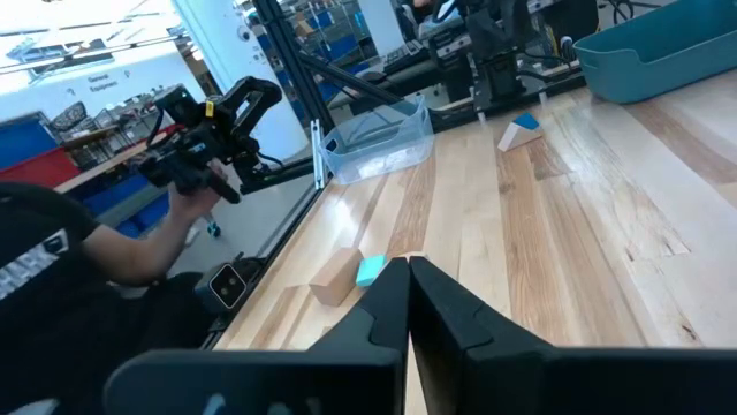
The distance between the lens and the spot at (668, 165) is thirty-five centimetres.
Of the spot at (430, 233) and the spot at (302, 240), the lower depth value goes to the spot at (430, 233).
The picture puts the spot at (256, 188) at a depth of eighty-nine centimetres.
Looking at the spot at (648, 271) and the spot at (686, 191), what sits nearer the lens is the spot at (648, 271).
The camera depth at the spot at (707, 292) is twenty-three centimetres.
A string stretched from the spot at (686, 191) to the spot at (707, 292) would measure twelve centimetres.
